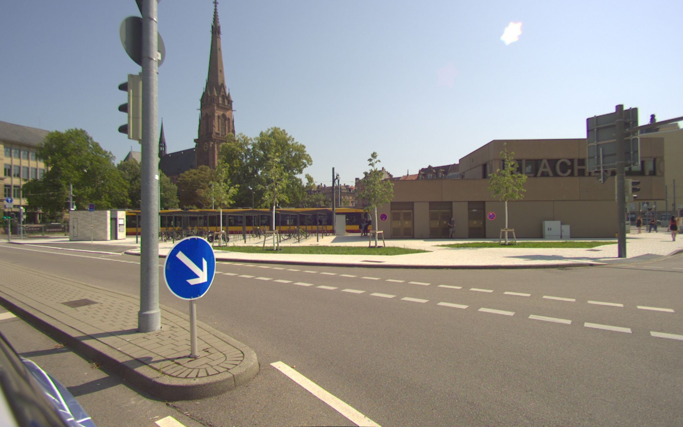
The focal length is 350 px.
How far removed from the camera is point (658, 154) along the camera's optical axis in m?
27.1

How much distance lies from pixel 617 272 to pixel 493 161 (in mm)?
18813

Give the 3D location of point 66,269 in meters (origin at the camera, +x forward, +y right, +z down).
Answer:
(11.59, -8.81, 1.82)

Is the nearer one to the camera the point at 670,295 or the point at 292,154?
the point at 670,295

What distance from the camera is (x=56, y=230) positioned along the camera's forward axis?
2837 inches

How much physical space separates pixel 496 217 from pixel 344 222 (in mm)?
14699

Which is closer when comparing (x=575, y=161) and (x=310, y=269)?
(x=310, y=269)

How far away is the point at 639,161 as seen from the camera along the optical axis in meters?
14.5

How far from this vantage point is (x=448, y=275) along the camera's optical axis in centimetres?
983

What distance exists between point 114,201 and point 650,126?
84.6 m

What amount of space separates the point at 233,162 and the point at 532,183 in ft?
195

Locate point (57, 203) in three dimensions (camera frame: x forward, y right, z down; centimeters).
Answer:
(6756, -5301, -161)

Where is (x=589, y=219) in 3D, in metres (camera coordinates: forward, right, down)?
(27.17, 19.36, 0.52)

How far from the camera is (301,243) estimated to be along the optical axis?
91.2ft

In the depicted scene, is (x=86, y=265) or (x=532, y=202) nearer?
(x=86, y=265)

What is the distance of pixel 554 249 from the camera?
1777 cm

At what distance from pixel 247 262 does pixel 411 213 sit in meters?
17.5

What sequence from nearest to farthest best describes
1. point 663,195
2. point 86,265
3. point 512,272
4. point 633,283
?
point 633,283 → point 512,272 → point 86,265 → point 663,195

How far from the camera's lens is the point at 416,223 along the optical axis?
91.0ft

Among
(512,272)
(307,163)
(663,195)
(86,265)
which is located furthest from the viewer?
(307,163)

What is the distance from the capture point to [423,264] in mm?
11815

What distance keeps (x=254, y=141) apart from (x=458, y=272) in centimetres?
7335

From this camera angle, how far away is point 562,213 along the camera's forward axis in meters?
27.2
